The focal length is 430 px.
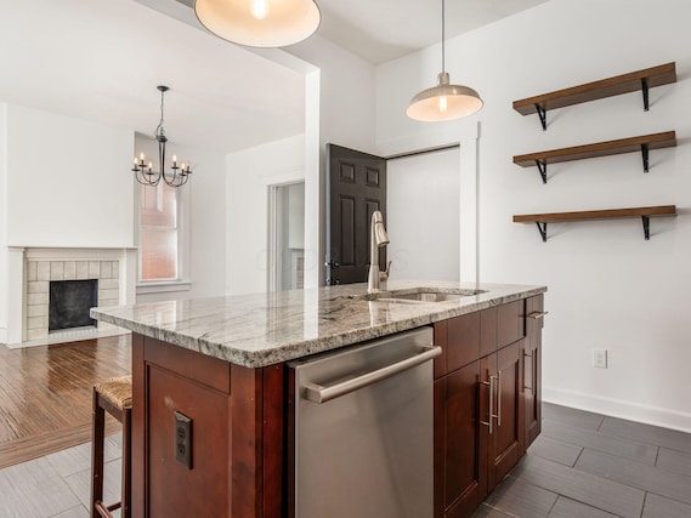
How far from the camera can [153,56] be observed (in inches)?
137

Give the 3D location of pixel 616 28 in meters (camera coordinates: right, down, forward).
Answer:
(1.77, -1.51, 2.87)

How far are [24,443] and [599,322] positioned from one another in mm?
3599

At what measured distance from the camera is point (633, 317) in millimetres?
2833

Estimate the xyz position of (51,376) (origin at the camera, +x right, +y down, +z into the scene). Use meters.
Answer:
(-2.48, 1.00, 3.54)

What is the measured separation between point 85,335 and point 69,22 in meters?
3.65

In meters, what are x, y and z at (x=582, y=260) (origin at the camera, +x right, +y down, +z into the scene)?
(1.63, 0.01, 3.01)

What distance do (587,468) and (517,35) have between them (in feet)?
9.64

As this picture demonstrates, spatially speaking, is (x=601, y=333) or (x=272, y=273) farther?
(x=272, y=273)

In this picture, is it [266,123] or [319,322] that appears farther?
[266,123]

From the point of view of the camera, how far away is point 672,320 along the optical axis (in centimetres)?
270

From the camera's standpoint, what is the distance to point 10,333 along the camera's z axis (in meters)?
4.61

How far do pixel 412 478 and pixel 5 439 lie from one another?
2406 mm

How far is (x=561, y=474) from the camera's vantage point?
2086mm

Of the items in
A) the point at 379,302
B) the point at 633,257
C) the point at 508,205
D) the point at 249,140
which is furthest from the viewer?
the point at 249,140

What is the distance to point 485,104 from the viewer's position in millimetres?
3427

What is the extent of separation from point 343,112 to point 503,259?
1.84 metres

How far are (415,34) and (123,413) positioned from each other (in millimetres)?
3475

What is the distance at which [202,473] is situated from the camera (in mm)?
979

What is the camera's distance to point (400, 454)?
1215mm

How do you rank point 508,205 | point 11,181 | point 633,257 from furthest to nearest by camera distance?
point 11,181
point 508,205
point 633,257

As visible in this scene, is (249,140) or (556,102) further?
(249,140)

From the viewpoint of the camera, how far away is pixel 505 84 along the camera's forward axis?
3.34 m
